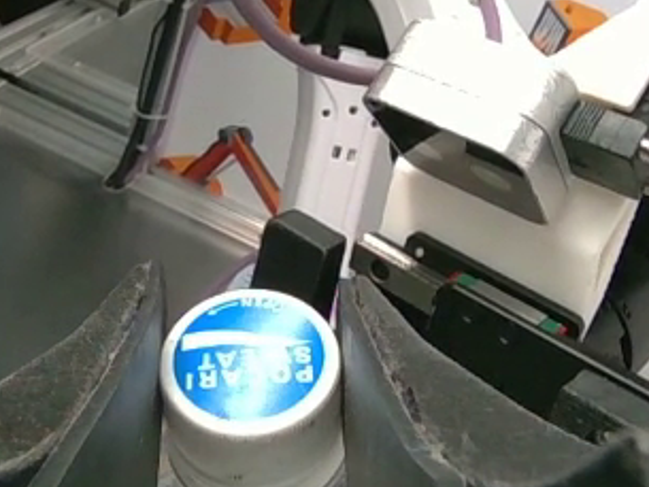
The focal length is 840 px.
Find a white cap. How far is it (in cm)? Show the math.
Pixel: (250, 377)
Edges: (165, 407), (340, 402)
Size in the image = √((340 − 165)² + (407 − 402)²) = 175 px
True size ≈ 2.6 cm
Distance = focal length × true size / size in the image = 840 × 2.6 / 175 = 12.5 cm
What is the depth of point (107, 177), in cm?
92.1
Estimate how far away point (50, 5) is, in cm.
124.6
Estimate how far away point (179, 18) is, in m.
0.846
